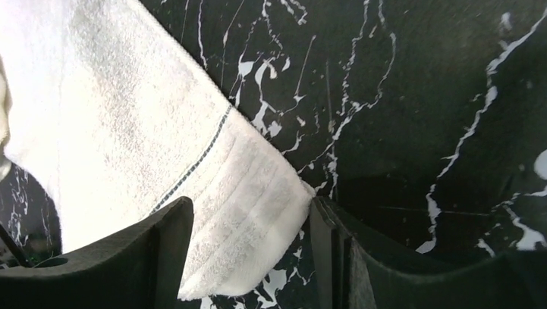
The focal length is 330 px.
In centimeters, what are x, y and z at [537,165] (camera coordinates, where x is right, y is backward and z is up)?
(8.4, -10.5, -0.4)

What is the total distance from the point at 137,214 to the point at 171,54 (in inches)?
4.36

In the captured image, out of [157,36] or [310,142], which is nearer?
[310,142]

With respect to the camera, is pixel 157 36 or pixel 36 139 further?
pixel 36 139

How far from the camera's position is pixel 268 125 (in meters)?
0.163

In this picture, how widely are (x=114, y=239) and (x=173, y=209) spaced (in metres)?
0.032

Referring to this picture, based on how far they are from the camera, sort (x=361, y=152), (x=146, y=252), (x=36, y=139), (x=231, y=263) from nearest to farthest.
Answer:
(x=146, y=252) < (x=361, y=152) < (x=231, y=263) < (x=36, y=139)

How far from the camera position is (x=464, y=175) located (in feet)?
0.385

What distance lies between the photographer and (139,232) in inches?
3.78

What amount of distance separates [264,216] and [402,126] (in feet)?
0.265

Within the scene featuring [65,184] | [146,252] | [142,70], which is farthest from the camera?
[65,184]

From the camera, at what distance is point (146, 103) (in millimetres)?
207

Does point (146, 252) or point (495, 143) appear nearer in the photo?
point (146, 252)

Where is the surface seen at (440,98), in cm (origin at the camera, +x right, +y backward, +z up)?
(5.9, -11.8, 2.0)

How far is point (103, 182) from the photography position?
0.246m

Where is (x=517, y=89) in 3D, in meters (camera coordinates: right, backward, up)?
(0.077, -0.105, 0.020)

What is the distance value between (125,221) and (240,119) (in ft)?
0.422

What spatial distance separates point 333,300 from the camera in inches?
3.99

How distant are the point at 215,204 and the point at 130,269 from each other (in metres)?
0.105

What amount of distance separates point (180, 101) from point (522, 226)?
0.551 ft

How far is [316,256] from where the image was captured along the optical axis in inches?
5.11

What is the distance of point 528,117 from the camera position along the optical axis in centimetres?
10.4

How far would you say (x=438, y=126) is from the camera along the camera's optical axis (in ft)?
0.392
